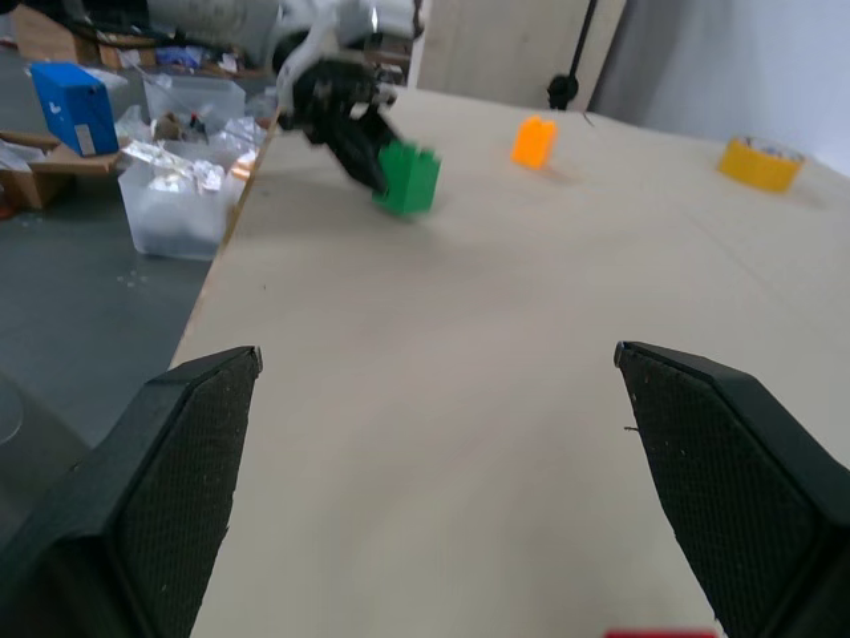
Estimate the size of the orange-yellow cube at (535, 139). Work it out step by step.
Actual size ~ 4.8 cm
Endpoints: (526, 166), (542, 120)
Size in the image = sqrt((542 - 526)**2 + (166 - 120)**2) = 49 px
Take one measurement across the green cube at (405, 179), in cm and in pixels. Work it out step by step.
Actual size ~ 4.9 cm
Endpoints: (398, 216), (412, 146)
Size in the image = sqrt((412 - 398)**2 + (216 - 146)**2) = 71 px
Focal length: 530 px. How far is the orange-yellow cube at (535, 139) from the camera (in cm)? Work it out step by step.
Distance from the camera = focal length * actual size / size in the image = 530 * 4.8 / 49 = 51.9 cm
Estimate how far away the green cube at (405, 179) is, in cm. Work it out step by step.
Distance from the camera = focal length * actual size / size in the image = 530 * 4.9 / 71 = 36.6 cm
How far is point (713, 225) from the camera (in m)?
0.504
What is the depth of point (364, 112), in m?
0.383
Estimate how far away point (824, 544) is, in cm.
5.7
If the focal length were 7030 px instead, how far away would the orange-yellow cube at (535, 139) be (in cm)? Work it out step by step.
Distance from the camera = focal length * actual size / size in the image = 7030 * 4.8 / 49 = 688.7 cm
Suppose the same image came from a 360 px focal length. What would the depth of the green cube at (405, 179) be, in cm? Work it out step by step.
Distance from the camera = focal length * actual size / size in the image = 360 * 4.9 / 71 = 24.8 cm
